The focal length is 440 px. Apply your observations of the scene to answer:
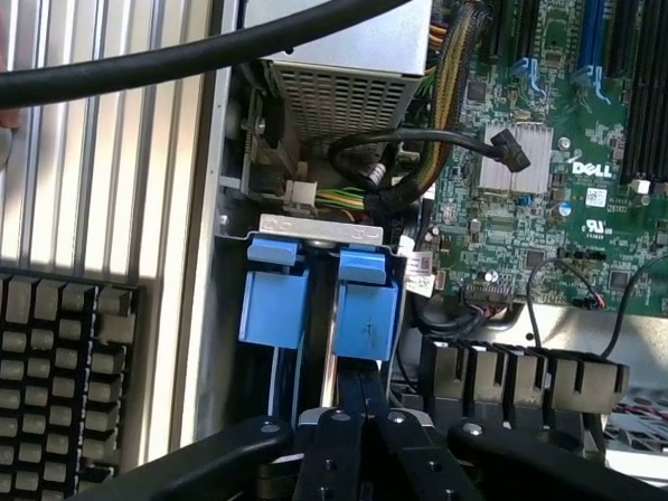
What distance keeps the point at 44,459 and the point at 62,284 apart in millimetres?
117

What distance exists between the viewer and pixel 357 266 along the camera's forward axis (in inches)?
5.95

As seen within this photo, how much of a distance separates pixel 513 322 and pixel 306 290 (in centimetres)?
19.8

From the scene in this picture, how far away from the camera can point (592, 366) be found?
8.74 inches

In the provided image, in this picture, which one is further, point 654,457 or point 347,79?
point 654,457

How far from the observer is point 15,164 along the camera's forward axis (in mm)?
316

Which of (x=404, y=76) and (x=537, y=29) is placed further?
(x=537, y=29)

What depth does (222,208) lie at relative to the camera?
0.499ft

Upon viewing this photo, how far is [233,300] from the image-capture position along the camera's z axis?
0.552 ft

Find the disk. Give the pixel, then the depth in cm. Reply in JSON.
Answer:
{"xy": [366, 312], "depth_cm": 15.7}

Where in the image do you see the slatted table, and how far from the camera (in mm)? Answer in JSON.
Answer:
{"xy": [112, 134], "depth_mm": 316}

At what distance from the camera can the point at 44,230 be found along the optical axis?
1.039 ft

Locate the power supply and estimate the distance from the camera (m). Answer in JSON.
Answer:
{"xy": [344, 94], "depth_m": 0.170}

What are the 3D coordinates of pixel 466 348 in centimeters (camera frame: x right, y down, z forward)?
(6.8, 5.0, 22.6)

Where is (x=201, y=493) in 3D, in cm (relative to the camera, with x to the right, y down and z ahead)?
(-2.7, 4.9, 8.6)

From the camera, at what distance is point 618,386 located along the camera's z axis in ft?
0.729

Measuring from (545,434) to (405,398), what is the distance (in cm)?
7.2

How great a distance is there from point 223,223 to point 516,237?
0.711 ft

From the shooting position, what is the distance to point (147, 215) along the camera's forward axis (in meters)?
0.317

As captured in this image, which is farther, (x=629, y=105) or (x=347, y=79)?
(x=629, y=105)
